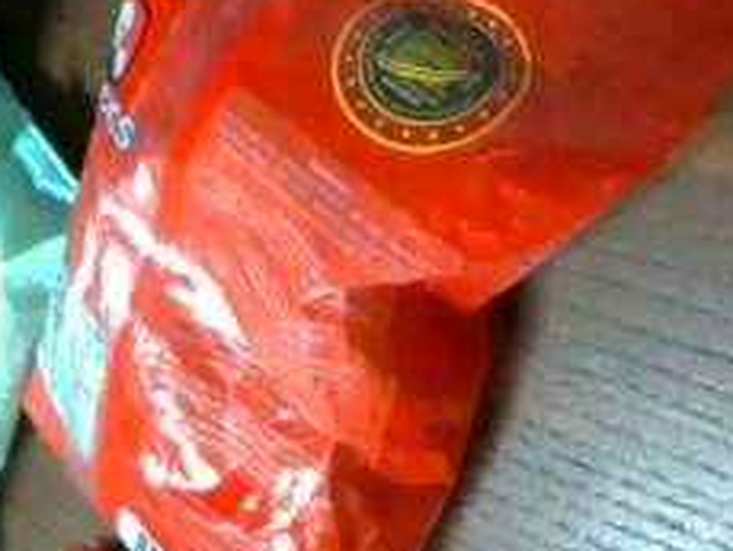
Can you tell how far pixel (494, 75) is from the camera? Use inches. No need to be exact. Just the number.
6
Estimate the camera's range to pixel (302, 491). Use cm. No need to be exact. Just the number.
17
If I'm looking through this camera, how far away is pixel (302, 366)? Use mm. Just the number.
160
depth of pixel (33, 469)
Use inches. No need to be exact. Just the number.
10
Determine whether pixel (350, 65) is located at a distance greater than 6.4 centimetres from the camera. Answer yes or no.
yes
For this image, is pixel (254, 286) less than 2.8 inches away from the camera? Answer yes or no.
no
